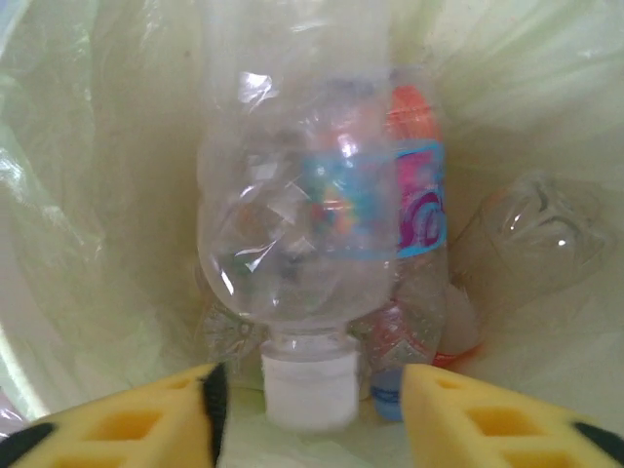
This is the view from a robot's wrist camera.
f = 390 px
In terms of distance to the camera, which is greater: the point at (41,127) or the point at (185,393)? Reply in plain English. The point at (41,127) is farther.
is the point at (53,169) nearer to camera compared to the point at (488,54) yep
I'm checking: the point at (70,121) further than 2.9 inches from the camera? yep
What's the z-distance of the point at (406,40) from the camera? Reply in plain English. About 9.1 inches.
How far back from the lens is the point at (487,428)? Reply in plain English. Roughly 2.8 inches from the viewpoint.
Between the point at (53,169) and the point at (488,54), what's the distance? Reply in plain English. About 8.9 inches, straight-line.
